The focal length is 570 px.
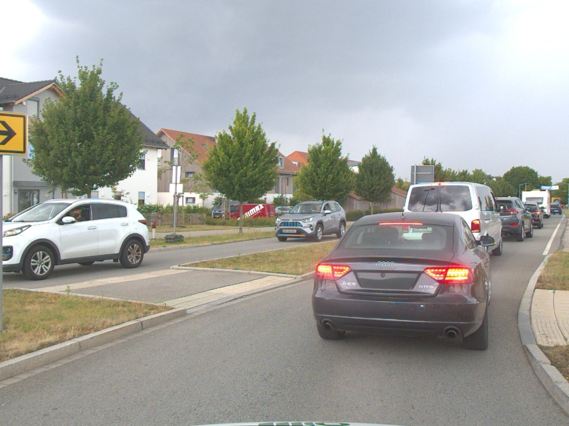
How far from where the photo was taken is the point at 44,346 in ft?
19.2

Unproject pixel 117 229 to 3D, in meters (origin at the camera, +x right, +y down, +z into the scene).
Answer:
(-3.98, 0.38, 13.64)

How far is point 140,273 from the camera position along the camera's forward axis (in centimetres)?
1309

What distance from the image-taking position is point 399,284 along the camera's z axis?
5484 millimetres

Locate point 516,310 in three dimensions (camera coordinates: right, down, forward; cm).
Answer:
(329, 132, 819)

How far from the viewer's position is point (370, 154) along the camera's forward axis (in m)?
55.5

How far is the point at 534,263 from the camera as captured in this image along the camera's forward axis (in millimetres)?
14303

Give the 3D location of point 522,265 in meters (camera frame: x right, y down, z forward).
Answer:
(5.76, 1.20, 14.03)

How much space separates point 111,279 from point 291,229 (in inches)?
489

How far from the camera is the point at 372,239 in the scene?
233 inches

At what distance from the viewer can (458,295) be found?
5.36 meters

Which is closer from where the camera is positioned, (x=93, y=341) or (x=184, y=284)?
(x=93, y=341)

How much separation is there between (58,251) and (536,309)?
9234 millimetres

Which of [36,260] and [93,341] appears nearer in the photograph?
[93,341]

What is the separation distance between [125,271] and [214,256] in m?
4.18

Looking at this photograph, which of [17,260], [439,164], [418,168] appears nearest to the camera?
[17,260]

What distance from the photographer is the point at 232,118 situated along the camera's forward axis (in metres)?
33.8

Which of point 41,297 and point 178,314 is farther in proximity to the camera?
point 41,297

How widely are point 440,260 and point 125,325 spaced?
4.01 metres

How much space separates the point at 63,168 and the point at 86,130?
1649 millimetres

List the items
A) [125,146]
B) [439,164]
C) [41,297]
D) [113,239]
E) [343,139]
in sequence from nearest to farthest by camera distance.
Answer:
1. [41,297]
2. [113,239]
3. [125,146]
4. [343,139]
5. [439,164]

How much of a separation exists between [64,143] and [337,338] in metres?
18.1

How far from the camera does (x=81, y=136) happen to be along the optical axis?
22.3 metres
